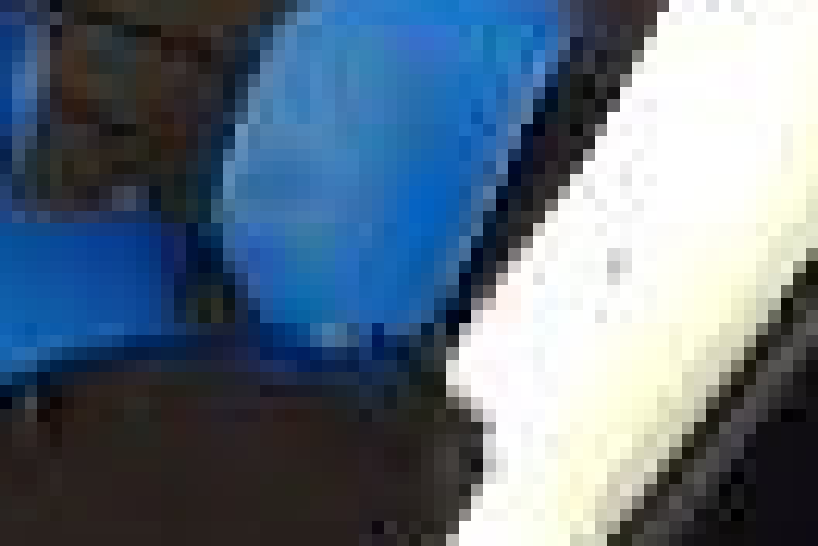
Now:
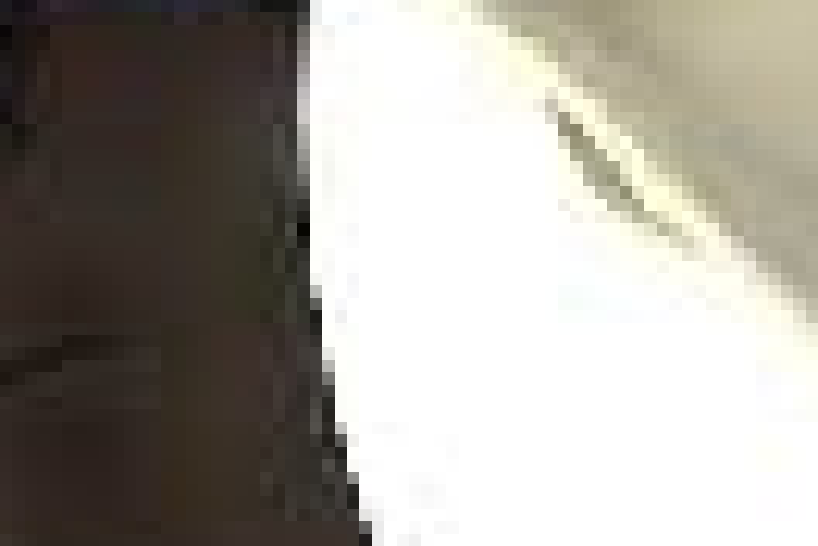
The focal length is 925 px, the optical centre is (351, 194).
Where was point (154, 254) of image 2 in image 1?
out of view
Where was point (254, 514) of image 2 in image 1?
out of view
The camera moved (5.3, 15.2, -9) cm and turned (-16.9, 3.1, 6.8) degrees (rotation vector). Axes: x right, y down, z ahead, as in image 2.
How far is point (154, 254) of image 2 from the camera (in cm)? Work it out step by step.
In image 1: out of view, so can't triangulate
Depth by eye ≈ 193.0 cm
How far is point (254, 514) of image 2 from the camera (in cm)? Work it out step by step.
In image 1: out of view, so can't triangulate
Depth by eye ≈ 167.5 cm
